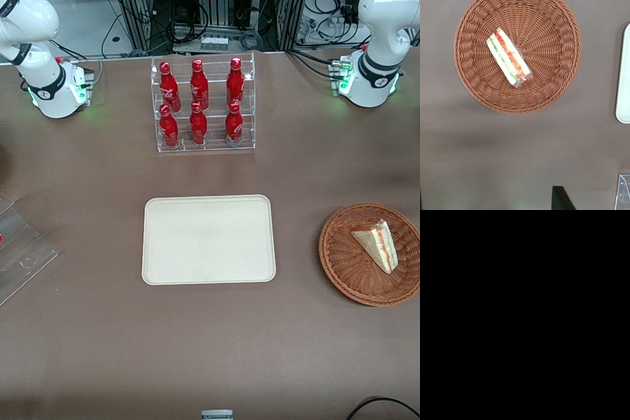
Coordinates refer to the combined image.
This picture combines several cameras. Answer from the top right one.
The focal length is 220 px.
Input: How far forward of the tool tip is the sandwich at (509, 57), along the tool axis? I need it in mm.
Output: 340 millimeters.
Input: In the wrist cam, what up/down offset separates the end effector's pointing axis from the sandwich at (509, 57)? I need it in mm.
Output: Up by 128 millimeters.
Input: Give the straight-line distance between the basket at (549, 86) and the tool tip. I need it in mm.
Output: 440 millimeters.
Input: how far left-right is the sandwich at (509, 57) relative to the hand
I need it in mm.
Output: Right by 25 millimeters.
